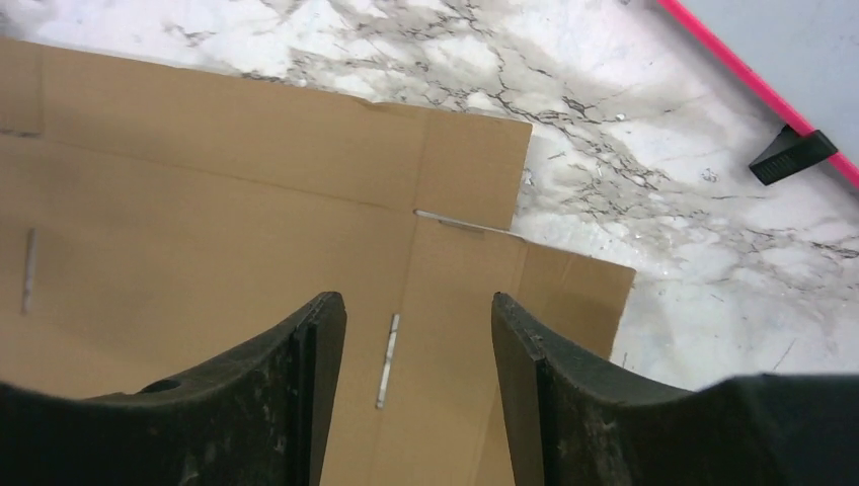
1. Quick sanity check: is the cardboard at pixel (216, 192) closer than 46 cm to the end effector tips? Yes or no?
yes
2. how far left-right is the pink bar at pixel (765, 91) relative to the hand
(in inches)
6.4 in to the right
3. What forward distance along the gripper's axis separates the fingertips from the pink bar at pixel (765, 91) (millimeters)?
106 mm
